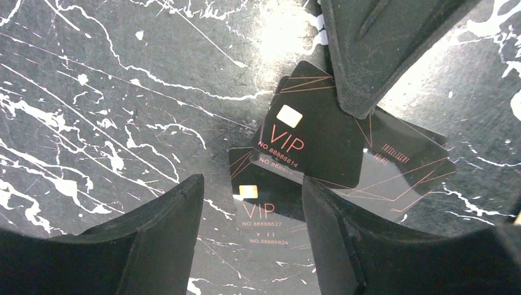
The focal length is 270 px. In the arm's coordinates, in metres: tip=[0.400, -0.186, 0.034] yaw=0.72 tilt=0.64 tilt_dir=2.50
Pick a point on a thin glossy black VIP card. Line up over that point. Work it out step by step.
Thin glossy black VIP card: pixel (266, 193)
Where the gripper would land: (254, 175)
Gap right in the picture ≈ 0.008 m
Gap up in the picture ≈ -0.012 m
Picture right, in the arm's axes = (cos(yaw), sin(yaw)) = (cos(0.72), sin(0.72)) = (0.752, 0.659)
Picture up, in the arm's axes = (-sin(yaw), cos(yaw)) = (-0.659, 0.752)
Move = gap right × picture right + gap up × picture up = 0.008 × (0.752, 0.659) + (-0.012) × (-0.659, 0.752) = (0.014, -0.004) m
Goal = tip + move = (0.400, -0.186) + (0.014, -0.004) = (0.414, -0.190) m
Length of the move = √(0.014² + (-0.004)²) = 0.015 m
Lined up before the move (within 0.02 m)? 0.015 < 0.02, so yes
